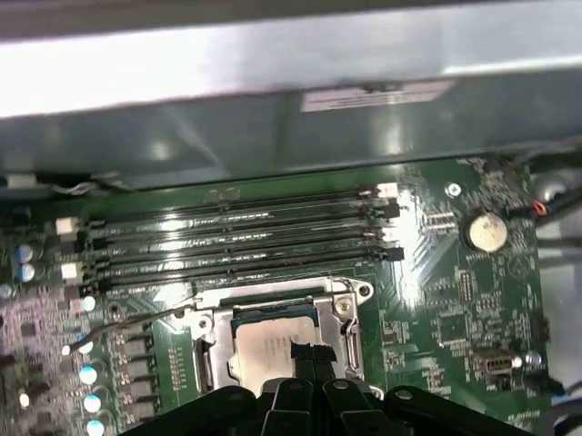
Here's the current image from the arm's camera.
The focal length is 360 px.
<question>How far does the spot at (434, 145) sit from the spot at (396, 416)? Measure in mm. Format: JSON</question>
<answer>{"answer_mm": 104}</answer>
<question>The spot at (154, 156) vs the spot at (496, 71), which is nearer the lens? Format: JSON</question>
<answer>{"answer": "spot at (496, 71)"}</answer>
<question>What's the camera's distance to the spot at (308, 288)? Measure in mm. Format: JSON</question>
<answer>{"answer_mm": 183}</answer>
<question>Would the spot at (434, 145) be farther from the viewpoint than the spot at (396, 416)? Format: JSON</question>
<answer>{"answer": true}</answer>
<question>I'd like the distance from the camera to the spot at (182, 298). Measure in mm. Format: JSON</question>
<answer>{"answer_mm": 182}</answer>
